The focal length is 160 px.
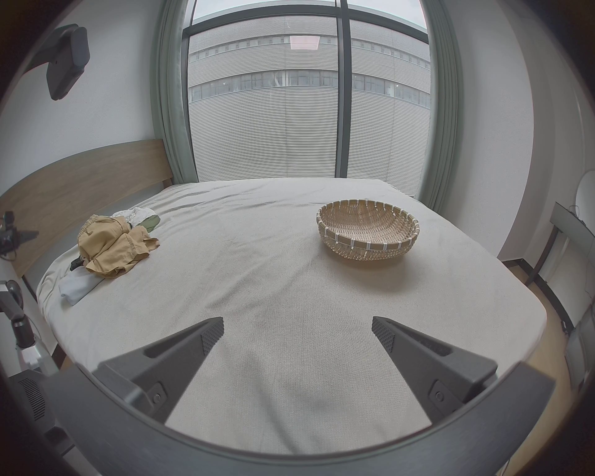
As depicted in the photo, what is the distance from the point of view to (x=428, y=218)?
0.588 metres

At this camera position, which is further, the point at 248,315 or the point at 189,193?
the point at 189,193

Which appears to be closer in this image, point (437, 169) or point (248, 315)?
point (248, 315)

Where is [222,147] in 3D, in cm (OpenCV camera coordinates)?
(-68.3, -84.2, 127.3)

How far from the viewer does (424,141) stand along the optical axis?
1.088 metres

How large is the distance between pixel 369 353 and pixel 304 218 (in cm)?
45.5

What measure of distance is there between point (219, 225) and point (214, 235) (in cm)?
7.1

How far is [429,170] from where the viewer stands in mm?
1098

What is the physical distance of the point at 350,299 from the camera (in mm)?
274

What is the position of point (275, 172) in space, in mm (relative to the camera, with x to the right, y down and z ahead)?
(-198, -611, 1403)

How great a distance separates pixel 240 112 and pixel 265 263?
1447 mm

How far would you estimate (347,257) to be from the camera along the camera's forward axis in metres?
0.348

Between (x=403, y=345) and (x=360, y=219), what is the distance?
48.4 centimetres

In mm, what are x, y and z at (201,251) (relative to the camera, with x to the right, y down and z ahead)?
(-273, 35, 414)

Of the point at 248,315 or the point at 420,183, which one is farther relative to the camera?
the point at 420,183

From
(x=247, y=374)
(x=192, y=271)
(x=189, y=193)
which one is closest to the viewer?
(x=247, y=374)

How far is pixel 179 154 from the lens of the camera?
3.702ft

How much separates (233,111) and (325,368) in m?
1.702

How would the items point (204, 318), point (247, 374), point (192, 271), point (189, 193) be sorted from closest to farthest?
1. point (247, 374)
2. point (204, 318)
3. point (192, 271)
4. point (189, 193)

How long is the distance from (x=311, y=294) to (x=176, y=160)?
1.642m

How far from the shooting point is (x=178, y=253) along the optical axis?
1.328 ft

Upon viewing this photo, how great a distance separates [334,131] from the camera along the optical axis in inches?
48.05

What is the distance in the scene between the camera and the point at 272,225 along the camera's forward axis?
533 mm
